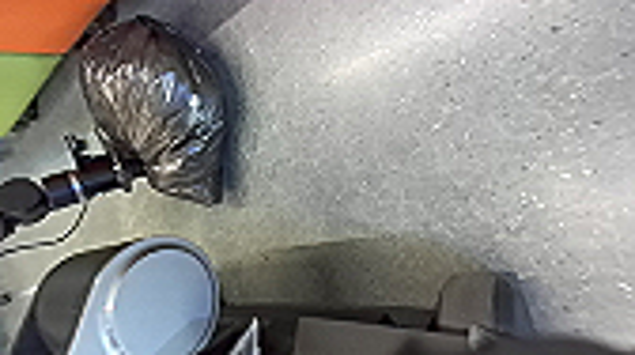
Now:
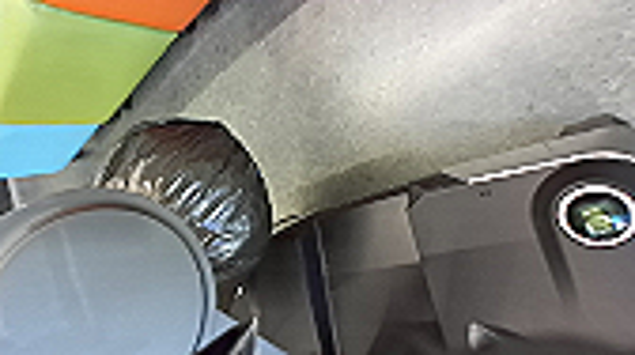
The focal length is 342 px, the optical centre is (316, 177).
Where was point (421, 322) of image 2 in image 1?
out of view
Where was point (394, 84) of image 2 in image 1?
[289, 161]
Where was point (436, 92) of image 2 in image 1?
[331, 181]
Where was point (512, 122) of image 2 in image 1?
[407, 238]
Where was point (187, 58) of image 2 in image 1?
hidden
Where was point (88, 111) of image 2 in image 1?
out of view
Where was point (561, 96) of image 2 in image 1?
[459, 222]
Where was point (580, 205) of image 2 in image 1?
out of view
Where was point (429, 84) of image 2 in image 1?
[324, 170]
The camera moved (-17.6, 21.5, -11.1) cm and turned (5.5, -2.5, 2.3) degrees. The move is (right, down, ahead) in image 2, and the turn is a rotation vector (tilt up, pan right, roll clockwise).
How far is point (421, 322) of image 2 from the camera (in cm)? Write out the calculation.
In image 1: out of view, so can't triangulate
Depth ≈ 43.0 cm
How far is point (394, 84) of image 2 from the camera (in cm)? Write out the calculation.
In image 1: (289, 161)
Lens distortion: small
With the camera's turn undone = (289, 161) rotated by (-5.5, 2.5, -2.3) degrees = (304, 195)
Disparity in y = 195 - 84 = 111 px
Pixels from centre = 195 - 177 = 18 px
Depth = (focal length × move down - pixels from centre × move ahead) / disparity = (342 × 21.5 - 18 × (-11.1)) / 111 = (7353 - (-199.8)) / 111 = 7552.8 / 111 = 68.0 cm
